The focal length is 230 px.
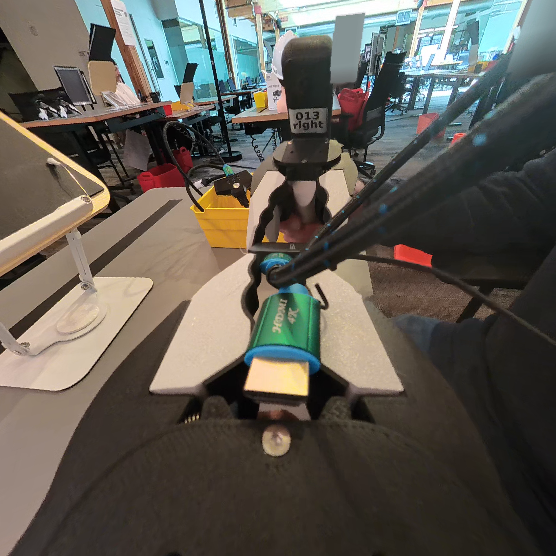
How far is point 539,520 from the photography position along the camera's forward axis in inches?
6.91

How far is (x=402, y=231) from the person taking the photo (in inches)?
12.72

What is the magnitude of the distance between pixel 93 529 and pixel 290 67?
10.71 inches

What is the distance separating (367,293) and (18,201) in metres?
0.514

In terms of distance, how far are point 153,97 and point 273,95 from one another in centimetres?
156.9

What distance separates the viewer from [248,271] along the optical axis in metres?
0.111

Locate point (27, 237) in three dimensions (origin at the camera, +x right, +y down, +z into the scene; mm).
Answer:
(-298, -48, 277)

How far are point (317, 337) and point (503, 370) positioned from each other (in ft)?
0.920

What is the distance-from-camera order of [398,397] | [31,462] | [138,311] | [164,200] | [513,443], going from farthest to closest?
1. [164,200]
2. [138,311]
3. [31,462]
4. [513,443]
5. [398,397]

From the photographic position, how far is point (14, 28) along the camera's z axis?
15.599ft

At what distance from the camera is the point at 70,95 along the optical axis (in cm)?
247.0

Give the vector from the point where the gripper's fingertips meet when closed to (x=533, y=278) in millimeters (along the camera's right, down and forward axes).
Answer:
(264, 11, 99)

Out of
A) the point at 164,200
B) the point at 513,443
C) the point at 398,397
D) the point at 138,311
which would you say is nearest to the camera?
the point at 398,397

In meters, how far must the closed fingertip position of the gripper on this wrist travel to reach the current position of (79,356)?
0.383

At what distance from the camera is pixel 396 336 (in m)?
0.077

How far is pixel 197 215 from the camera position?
0.484 m

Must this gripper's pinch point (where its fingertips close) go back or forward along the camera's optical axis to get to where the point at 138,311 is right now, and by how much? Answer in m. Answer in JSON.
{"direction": "forward", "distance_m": 0.271}

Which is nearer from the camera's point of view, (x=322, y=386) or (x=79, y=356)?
(x=322, y=386)

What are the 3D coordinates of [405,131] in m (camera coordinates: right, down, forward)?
(2.296, -2.645, 4.198)

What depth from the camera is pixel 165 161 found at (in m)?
3.184

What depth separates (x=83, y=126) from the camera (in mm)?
1892

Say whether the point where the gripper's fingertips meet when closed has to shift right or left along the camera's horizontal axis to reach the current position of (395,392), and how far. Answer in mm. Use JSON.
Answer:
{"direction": "right", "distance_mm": 31}

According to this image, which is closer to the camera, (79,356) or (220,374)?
(220,374)

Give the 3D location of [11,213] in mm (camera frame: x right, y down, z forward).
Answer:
(-332, -80, 290)

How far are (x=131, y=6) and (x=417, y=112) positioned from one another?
6.410m

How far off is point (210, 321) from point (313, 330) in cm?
3.8

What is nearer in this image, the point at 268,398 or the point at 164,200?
the point at 268,398
